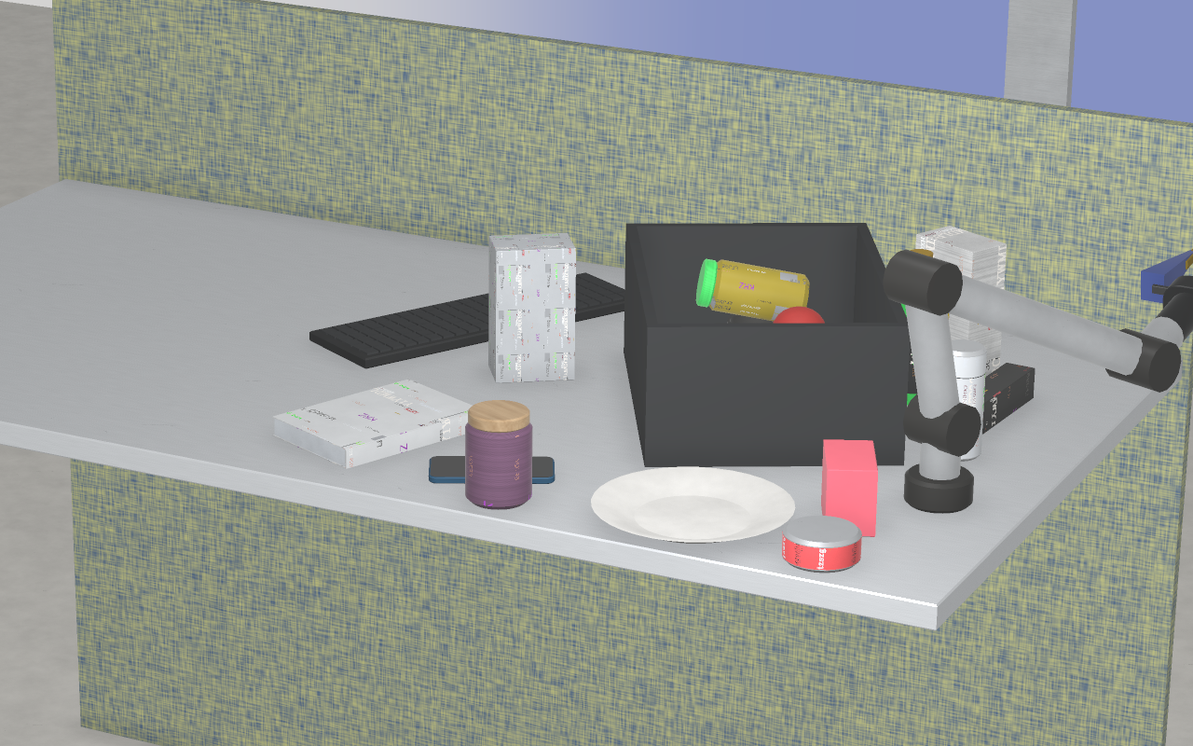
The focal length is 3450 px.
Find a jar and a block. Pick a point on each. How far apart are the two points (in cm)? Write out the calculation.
Jar: at (499, 455), depth ≈ 380.7 cm
Block: at (850, 482), depth ≈ 375.3 cm
Difference in the image plane ≈ 38.5 cm
Depth difference = 380.7 − 375.3 = 5.4 cm
Total distance = √(difference in the image plane² + depth difference²) = √(38.5² + 5.4²) = 38.9 cm
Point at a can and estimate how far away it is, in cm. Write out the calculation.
Pixel: (821, 544)
Opposite edges: (782, 544), (860, 544)
Apparent size = 860 − 782 = 78 px
True size ≈ 8.3 cm
Depth = focal length × true size ÷ apparent size = 3450 × 8.3 ÷ 78 = 367.1 cm
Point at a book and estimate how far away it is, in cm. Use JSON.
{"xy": [374, 423], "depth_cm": 401.8}
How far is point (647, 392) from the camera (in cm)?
393.4
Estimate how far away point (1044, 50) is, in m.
7.205
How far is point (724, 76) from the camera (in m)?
4.516
